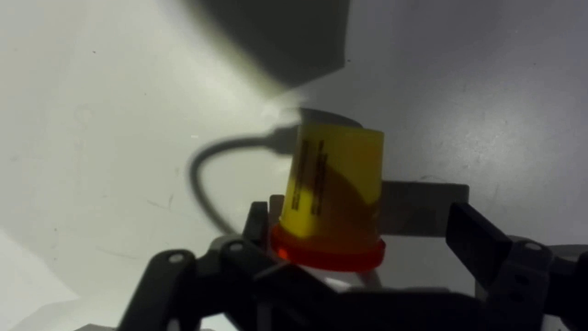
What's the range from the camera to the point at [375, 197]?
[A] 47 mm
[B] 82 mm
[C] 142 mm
[C] 142 mm
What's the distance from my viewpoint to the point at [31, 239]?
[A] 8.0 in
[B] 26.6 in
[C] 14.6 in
[A] 8.0 in
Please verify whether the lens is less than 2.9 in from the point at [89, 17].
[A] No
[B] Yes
[A] No
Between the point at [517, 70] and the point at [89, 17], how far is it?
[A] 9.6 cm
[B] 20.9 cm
[B] 20.9 cm
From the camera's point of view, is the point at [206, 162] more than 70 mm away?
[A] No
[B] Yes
[B] Yes
